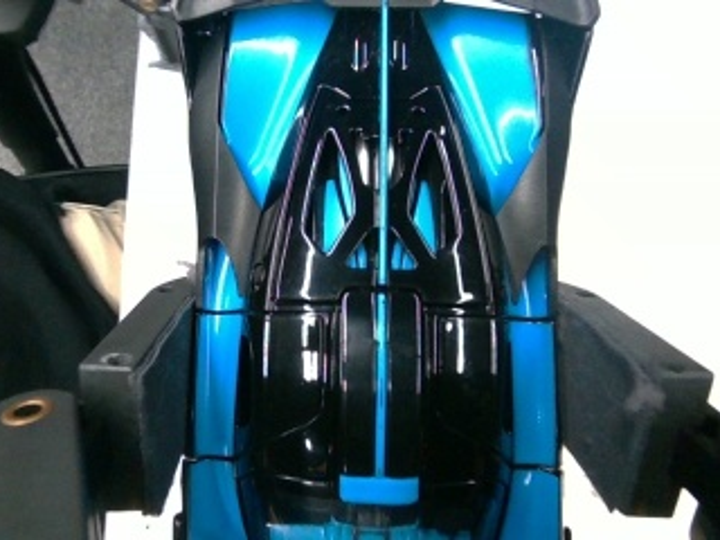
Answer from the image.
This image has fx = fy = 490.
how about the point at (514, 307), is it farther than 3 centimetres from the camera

yes

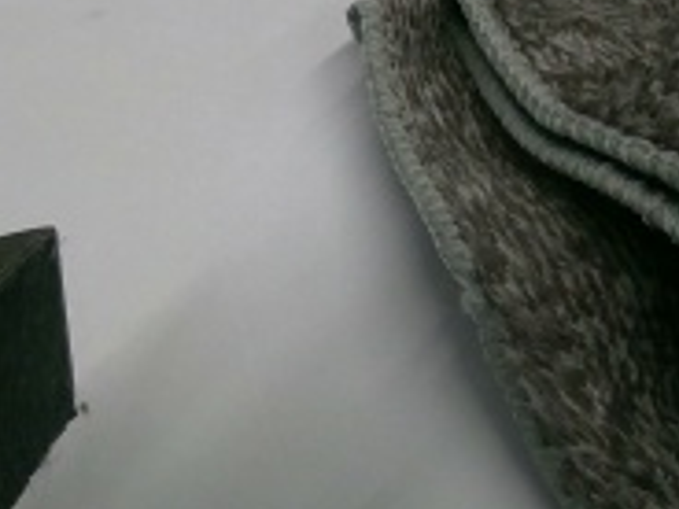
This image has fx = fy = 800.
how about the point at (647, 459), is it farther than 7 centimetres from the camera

yes

